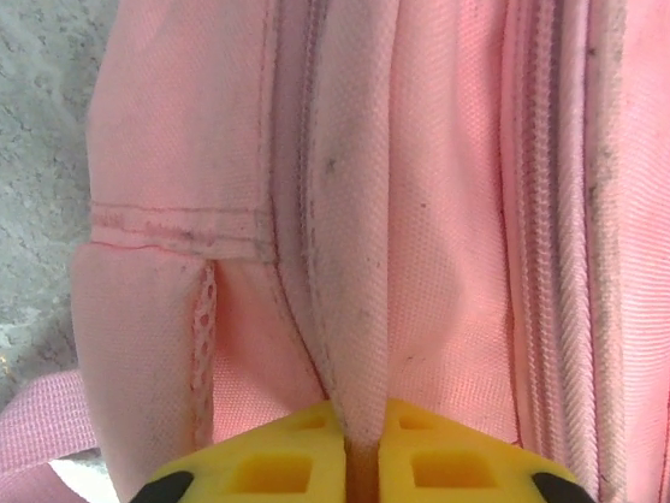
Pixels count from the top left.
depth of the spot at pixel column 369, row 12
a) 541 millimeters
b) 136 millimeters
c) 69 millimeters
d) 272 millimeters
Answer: c)
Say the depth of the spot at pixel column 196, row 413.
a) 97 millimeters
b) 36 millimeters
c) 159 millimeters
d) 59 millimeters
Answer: a)
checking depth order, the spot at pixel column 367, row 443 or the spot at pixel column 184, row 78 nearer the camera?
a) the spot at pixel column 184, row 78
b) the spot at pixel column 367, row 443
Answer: b)
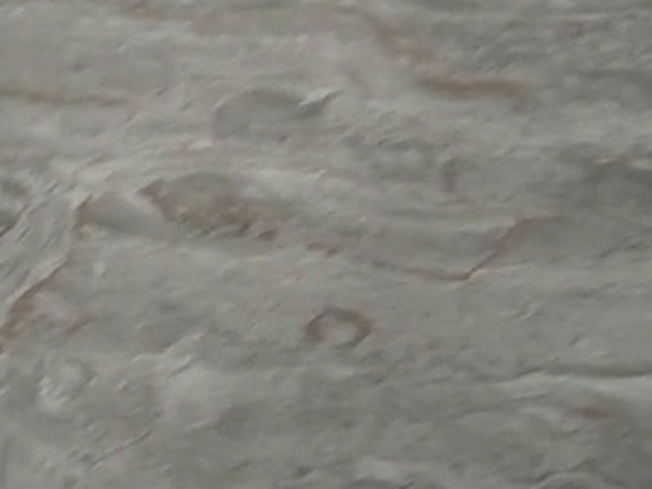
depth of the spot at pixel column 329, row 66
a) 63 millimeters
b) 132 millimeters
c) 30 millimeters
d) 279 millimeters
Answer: d)
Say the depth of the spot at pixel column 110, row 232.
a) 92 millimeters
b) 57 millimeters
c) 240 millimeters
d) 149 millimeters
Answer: c)
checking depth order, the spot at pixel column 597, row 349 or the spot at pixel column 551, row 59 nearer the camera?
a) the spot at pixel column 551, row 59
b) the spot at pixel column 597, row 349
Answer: b)
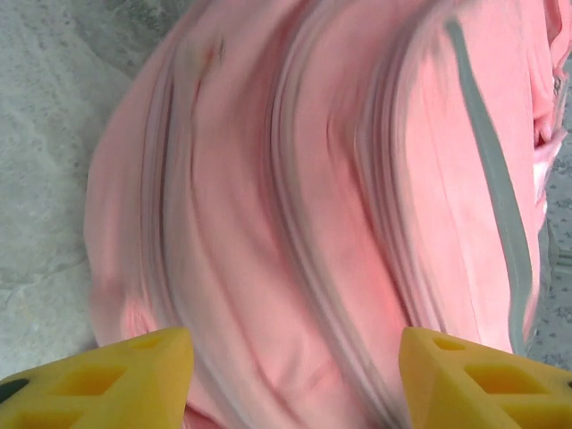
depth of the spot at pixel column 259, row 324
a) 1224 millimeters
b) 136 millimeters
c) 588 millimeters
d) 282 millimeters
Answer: b)
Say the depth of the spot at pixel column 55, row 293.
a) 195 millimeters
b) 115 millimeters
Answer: a)
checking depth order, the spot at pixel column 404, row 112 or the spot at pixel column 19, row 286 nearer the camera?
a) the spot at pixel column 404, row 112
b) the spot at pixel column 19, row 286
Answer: a)
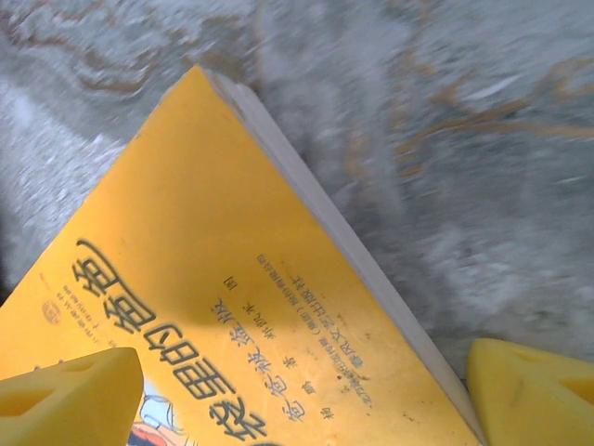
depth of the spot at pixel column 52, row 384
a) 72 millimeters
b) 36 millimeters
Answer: a)
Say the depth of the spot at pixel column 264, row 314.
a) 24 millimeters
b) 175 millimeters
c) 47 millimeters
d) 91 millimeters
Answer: d)
